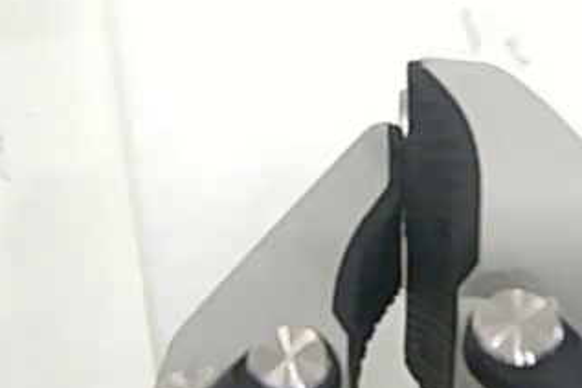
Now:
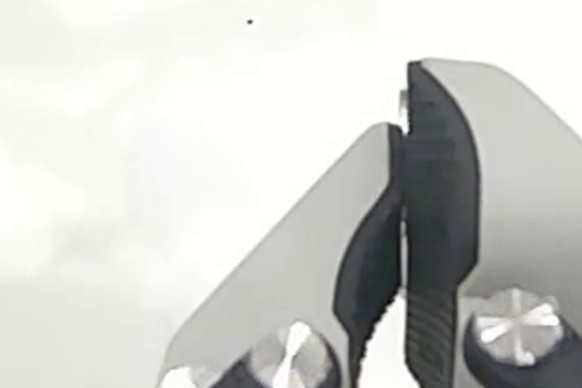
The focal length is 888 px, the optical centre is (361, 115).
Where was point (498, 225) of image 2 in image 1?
moved
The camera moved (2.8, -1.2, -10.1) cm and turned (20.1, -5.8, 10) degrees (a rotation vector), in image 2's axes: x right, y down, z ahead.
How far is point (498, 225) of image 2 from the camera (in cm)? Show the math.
Same point in image 1: it moved, so can't triangulate
Depth ≈ 9.5 cm
